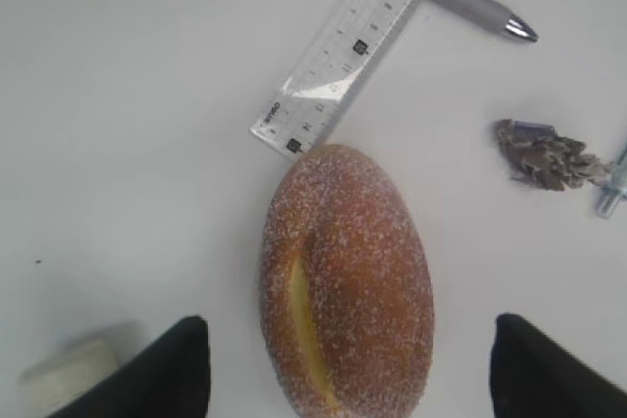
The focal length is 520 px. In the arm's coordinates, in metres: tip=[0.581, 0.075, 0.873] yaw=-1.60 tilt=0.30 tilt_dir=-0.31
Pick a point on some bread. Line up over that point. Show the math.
Bread: pixel (347, 306)
Spot straight below the gripper: (337, 301)
Error right in the picture ~ 0.003 m
Error up in the picture ~ -0.001 m
Picture right, in the arm's axes = (cos(yaw), sin(yaw)) = (cos(-1.60), sin(-1.60)) = (-0.029, -1.000)
Picture up, in the arm's axes = (-sin(yaw), cos(yaw)) = (1.000, -0.029)
Move = error right * picture right + error up * picture up = 0.003 * (-0.029, -1.000) + (-0.001) * (1.000, -0.029) = (-0.001, -0.003) m
Goal = tip + move = (0.581, 0.075) + (-0.001, -0.003) = (0.580, 0.072) m
Distance to move = sqrt((-0.001)**2 + (-0.003)**2) = 0.003 m
Lined up before the move (within 0.02 m)? 0.003 < 0.02, so yes
